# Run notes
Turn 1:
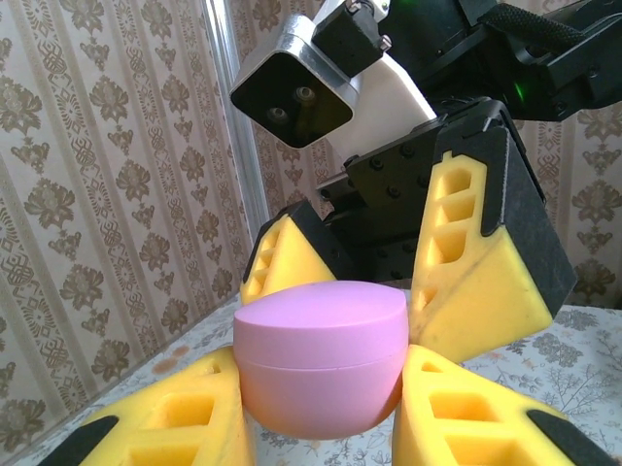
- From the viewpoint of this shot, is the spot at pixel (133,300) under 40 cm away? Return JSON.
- {"value": false}
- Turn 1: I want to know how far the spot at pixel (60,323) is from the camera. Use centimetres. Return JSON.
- {"value_cm": 55.8}
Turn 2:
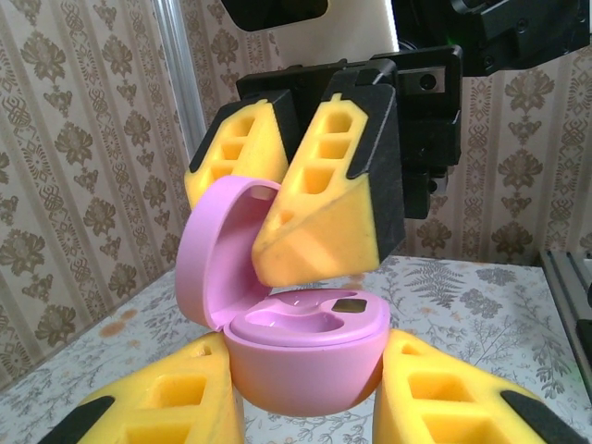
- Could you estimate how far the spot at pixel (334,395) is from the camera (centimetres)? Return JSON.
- {"value_cm": 7.3}
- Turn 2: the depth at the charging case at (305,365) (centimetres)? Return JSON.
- {"value_cm": 7.0}
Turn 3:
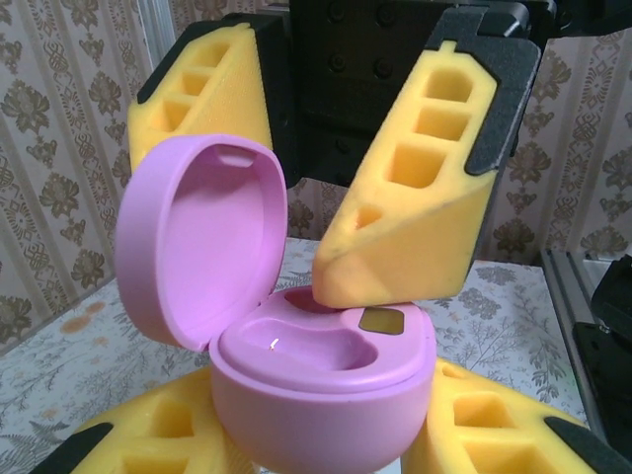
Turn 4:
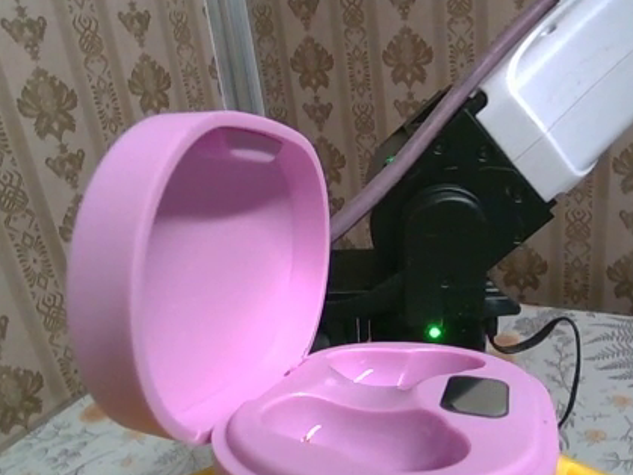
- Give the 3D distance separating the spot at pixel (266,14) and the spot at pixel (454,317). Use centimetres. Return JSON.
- {"value_cm": 69.0}
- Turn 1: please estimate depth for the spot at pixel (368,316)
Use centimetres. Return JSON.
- {"value_cm": 7.6}
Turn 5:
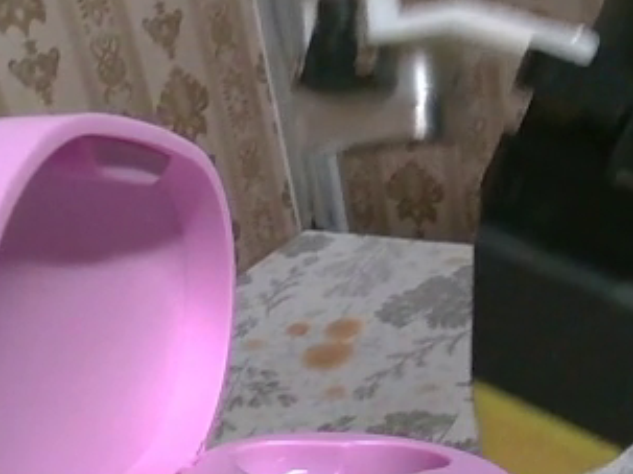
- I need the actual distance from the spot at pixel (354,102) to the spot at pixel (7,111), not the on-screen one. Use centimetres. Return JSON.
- {"value_cm": 48.4}
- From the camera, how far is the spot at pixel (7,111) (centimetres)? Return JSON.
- {"value_cm": 62.3}
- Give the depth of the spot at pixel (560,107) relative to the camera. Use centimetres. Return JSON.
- {"value_cm": 16.4}
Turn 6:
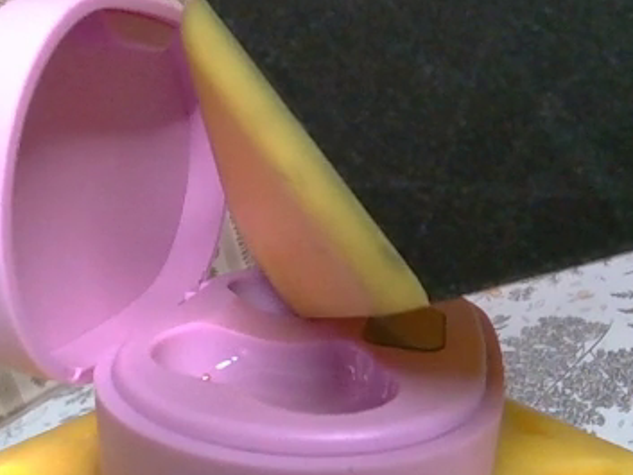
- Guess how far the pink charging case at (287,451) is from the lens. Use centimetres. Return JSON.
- {"value_cm": 5.4}
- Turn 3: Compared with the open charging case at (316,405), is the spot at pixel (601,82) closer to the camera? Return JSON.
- {"value": false}
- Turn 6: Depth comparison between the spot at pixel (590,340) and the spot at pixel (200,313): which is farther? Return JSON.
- {"value": "spot at pixel (590,340)"}
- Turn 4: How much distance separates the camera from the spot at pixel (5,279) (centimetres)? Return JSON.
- {"value_cm": 62.1}
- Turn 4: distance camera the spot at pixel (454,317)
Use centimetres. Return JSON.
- {"value_cm": 23.2}
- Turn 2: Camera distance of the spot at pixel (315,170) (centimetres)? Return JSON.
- {"value_cm": 10.7}
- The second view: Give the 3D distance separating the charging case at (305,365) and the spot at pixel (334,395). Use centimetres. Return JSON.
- {"value_cm": 1.0}
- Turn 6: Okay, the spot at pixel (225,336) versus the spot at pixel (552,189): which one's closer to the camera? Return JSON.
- {"value": "spot at pixel (552,189)"}
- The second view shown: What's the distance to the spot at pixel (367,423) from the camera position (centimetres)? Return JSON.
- {"value_cm": 38.8}
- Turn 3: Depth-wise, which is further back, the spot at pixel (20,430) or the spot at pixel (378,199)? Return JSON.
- {"value": "spot at pixel (20,430)"}
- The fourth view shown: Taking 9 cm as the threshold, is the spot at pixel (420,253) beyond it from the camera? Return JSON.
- {"value": true}
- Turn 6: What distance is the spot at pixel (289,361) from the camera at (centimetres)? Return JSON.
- {"value_cm": 7.3}
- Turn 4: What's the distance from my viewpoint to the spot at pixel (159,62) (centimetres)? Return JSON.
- {"value_cm": 77.3}
